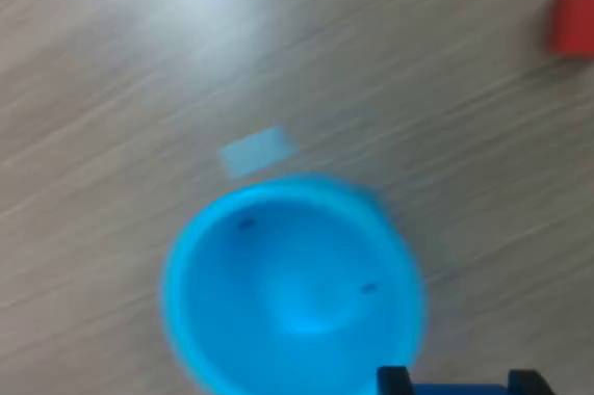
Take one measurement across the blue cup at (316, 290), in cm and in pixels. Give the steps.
Actual span ≈ 10.1 cm
Endpoints: (179, 359), (404, 247)
Apparent span = sqrt((404 - 179)^2 + (359 - 247)^2) = 251 px
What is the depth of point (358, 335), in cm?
30.5
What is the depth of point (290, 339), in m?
0.317
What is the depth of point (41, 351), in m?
0.341
